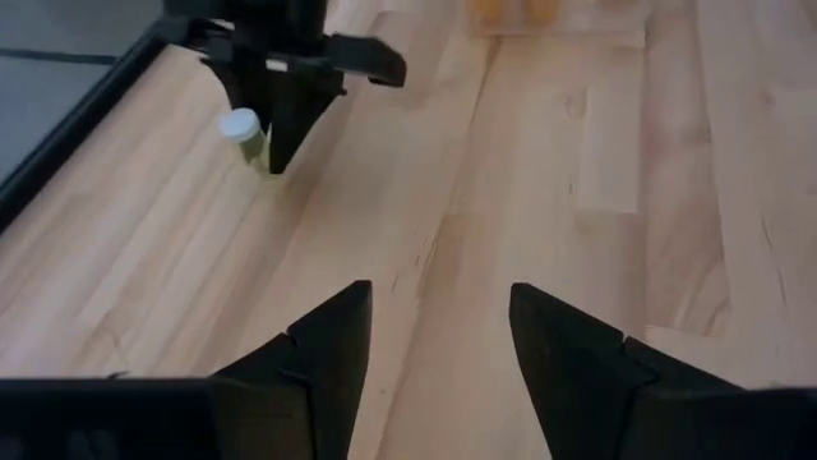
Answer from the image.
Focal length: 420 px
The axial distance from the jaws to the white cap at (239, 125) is 18.3 centimeters.
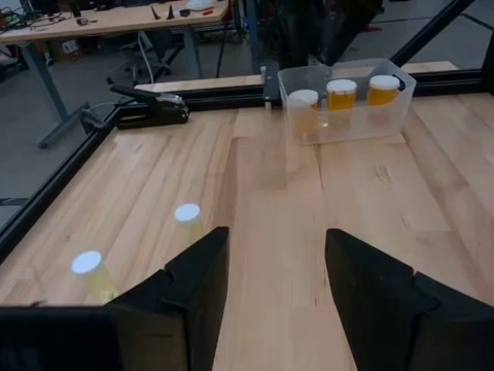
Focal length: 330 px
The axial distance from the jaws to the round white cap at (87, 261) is 16.1 centimeters.
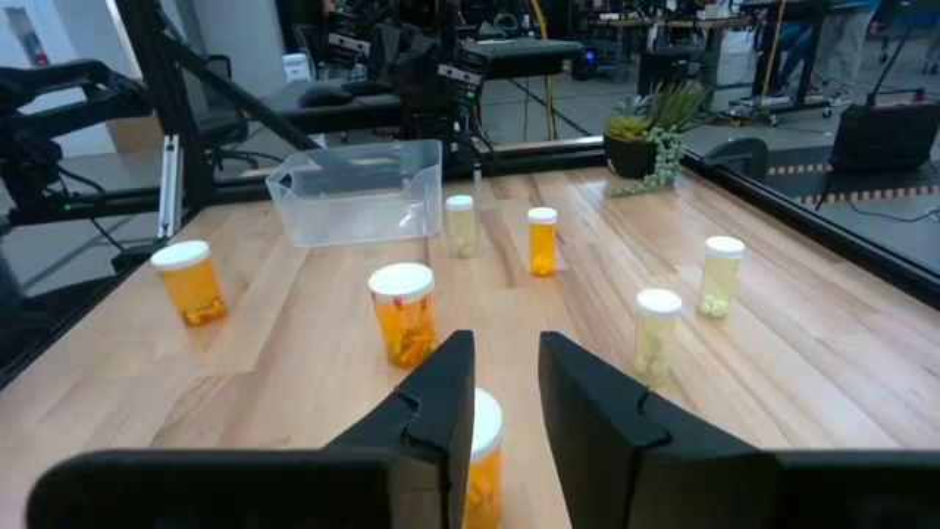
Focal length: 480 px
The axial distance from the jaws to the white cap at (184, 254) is 28.1 centimeters.
